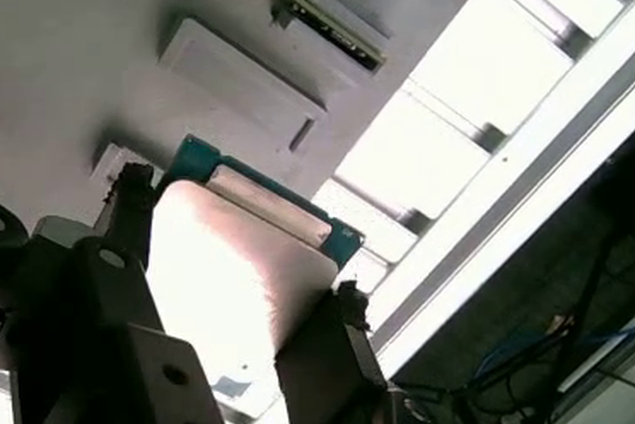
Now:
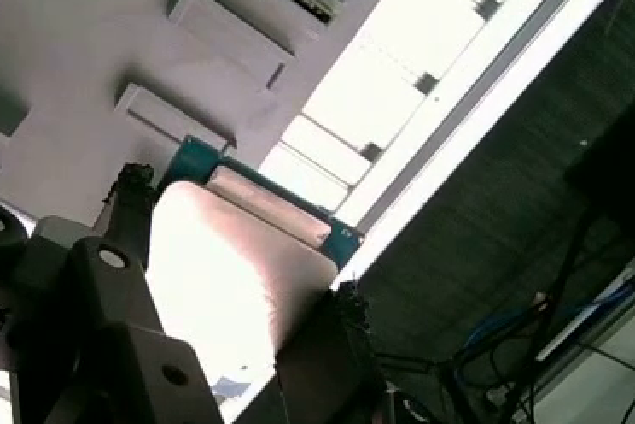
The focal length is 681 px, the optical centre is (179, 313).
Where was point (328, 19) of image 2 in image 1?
[374, 65]
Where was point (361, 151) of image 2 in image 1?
[402, 218]
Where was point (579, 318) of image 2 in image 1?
[604, 349]
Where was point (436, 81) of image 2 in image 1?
[505, 136]
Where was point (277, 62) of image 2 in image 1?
[303, 117]
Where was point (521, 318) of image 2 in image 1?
[541, 344]
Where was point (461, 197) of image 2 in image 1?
hidden
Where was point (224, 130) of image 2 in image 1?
hidden
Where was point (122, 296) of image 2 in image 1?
on the gripper
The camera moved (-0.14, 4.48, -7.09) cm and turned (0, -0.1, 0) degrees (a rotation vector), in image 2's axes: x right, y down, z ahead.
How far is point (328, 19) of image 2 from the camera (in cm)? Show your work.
In image 1: (374, 65)
Lens distortion: small
With the camera's turn undone = (374, 65) rotated by (0, 0.1, 0) degrees = (375, 65)
Shift in x = 375 − 328 = 47 px
Pixels from centre = 375 − 179 = 196 px
Depth = (focal length × move right − pixels from centre × move ahead) / shift = (681 × (-0.14) − 196 × (-7.09)) / 47 = (-95.34 − (-1389.64)) / 47 = 1294.3 / 47 = 27.5 cm
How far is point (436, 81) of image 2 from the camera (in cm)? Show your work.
In image 1: (505, 136)
Lens distortion: small
With the camera's turn undone = (505, 136) rotated by (0, 0.1, 0) degrees = (506, 136)
Shift in x = 506 − 436 = 70 px
Pixels from centre = 506 − 179 = 327 px
Depth = (focal length × move right − pixels from centre × move ahead) / shift = (681 × (-0.14) − 327 × (-7.09)) / 70 = (-95.34 − (-2318.43)) / 70 = 2223.09 / 70 = 31.8 cm
